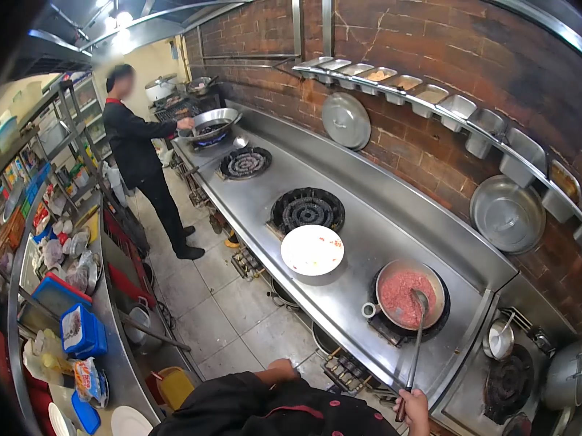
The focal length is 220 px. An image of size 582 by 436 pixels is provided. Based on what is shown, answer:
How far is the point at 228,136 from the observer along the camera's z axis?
5.336 feet

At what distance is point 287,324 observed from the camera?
4.639ft

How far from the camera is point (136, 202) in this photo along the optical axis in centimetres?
235.3

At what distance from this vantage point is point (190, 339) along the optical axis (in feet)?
4.414

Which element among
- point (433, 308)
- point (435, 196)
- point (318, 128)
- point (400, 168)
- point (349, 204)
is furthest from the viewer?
point (318, 128)

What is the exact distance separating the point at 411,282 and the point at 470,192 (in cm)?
42.1

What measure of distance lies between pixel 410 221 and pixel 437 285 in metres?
0.337

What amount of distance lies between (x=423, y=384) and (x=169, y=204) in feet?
6.098

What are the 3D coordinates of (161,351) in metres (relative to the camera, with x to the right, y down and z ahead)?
(-0.884, 0.857, 1.097)

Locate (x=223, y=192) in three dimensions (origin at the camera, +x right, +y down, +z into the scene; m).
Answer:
(-0.371, -0.142, 1.185)

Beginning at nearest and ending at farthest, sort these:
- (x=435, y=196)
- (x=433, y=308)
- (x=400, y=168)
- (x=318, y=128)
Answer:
(x=433, y=308) < (x=435, y=196) < (x=400, y=168) < (x=318, y=128)

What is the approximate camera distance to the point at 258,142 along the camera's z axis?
1.567m

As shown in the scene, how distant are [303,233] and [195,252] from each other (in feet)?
4.316

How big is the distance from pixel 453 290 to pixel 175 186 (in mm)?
2846

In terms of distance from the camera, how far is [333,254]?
31.99 inches

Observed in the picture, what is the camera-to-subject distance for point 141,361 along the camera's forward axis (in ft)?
3.437

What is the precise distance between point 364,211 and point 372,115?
1.468 ft

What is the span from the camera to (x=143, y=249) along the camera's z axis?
1.850m

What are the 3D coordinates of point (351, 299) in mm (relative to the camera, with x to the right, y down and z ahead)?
(214, 291, 743)

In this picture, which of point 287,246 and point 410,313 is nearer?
point 410,313

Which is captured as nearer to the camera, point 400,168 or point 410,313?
point 410,313

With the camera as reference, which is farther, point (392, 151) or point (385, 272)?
point (392, 151)

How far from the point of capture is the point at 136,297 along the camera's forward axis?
122.6 centimetres
